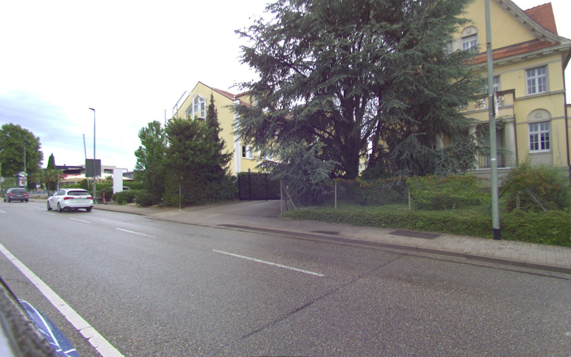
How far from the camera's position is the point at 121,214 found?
58.0 ft

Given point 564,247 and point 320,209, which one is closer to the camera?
point 564,247

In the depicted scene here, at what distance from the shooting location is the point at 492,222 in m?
7.78

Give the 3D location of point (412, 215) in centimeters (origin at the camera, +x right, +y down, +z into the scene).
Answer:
(409, 114, 920)

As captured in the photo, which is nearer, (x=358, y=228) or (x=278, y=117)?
(x=358, y=228)

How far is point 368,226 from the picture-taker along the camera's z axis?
1009 centimetres

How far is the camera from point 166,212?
698 inches

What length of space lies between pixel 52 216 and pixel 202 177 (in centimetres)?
828

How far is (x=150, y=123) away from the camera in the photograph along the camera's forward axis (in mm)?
46375

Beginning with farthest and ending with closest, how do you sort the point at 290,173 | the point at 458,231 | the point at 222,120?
the point at 222,120 → the point at 290,173 → the point at 458,231

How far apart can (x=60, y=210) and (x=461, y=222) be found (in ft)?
68.7

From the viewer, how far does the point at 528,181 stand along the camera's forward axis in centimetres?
743

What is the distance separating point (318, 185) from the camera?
13164 millimetres

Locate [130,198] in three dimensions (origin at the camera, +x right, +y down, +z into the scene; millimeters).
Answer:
(-12345, 1677, 24329)

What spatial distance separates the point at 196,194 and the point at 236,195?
3749 mm

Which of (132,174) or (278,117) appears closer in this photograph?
(278,117)

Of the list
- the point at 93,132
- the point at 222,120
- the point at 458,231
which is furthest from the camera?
the point at 222,120

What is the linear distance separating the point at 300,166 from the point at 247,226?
10.3ft

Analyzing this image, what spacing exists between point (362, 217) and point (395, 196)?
9.01 ft

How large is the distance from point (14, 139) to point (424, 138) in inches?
3835

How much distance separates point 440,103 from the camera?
1111cm

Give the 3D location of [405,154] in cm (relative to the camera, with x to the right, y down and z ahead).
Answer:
(546, -100, 1305)

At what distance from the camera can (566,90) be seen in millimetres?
16770
